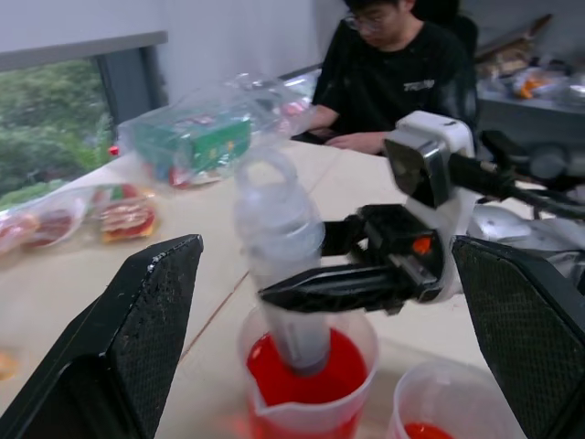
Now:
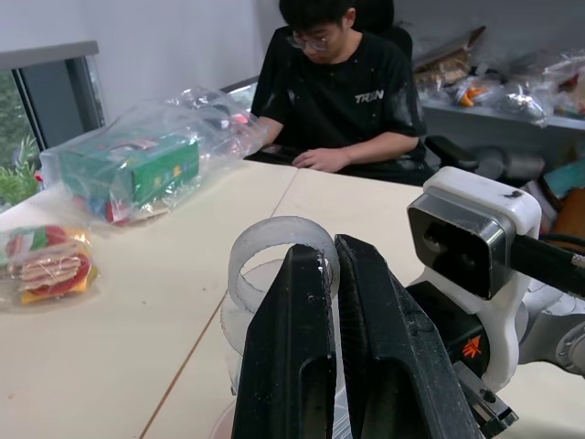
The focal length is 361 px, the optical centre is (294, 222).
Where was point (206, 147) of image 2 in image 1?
[256, 125]
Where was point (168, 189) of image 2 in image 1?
[222, 160]
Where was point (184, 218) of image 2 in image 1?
[234, 186]
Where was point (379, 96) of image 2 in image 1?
[428, 86]
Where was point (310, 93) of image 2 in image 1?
[359, 82]
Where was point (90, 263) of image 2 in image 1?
[155, 215]
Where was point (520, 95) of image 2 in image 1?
[583, 87]
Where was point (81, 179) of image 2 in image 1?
[150, 148]
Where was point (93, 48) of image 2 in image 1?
[163, 37]
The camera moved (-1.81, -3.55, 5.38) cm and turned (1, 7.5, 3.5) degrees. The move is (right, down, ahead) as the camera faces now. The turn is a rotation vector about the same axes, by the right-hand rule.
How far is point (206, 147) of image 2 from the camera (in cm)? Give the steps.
Same point in image 1: (256, 125)
Lens distortion: small
Without the rotation = (256, 125) rotated by (-1, -7.5, -3.5) degrees = (202, 134)
Shift in y = 134 - 147 = -13 px
Pixels from centre = 134 - 222 = -88 px
Depth = (focal length × move down - pixels from centre × move ahead) / shift = (361 × (-3.55) - (-88) × 5.38) / (-13) = (-1281.55 - (-473.44)) / (-13) = -808.11 / (-13) = 62.2 cm
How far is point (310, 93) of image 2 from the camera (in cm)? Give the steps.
Same point in image 1: (359, 82)
Lens distortion: small
Without the rotation = (359, 82) rotated by (-1, -7.5, -3.5) degrees = (303, 89)
Shift in x = 303 - 310 = -7 px, too small to triangulate
Depth ≈ 106.9 cm
